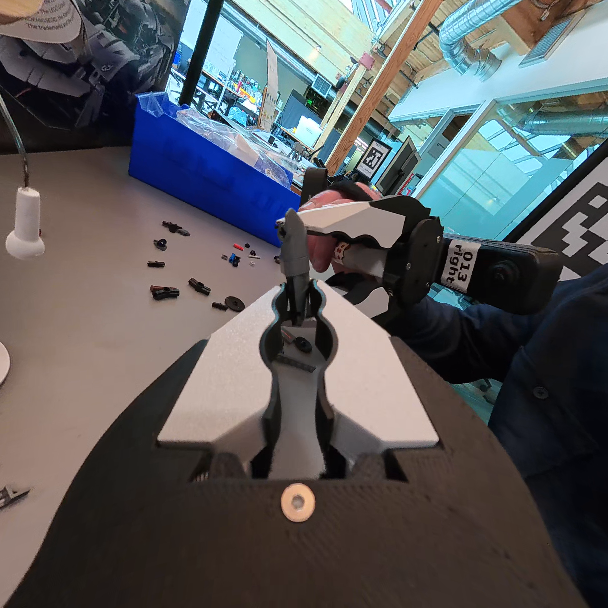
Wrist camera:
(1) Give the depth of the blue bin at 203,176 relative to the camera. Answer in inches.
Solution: Approximately 16.7 in.
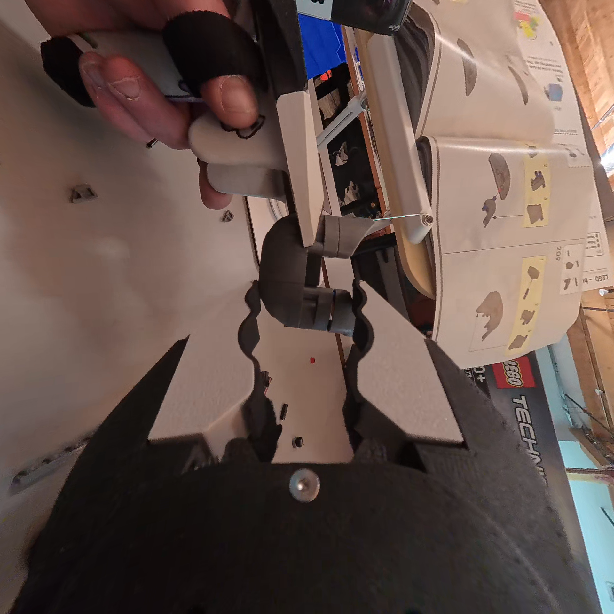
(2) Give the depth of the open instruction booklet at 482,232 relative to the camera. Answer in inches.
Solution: Approximately 9.9 in.
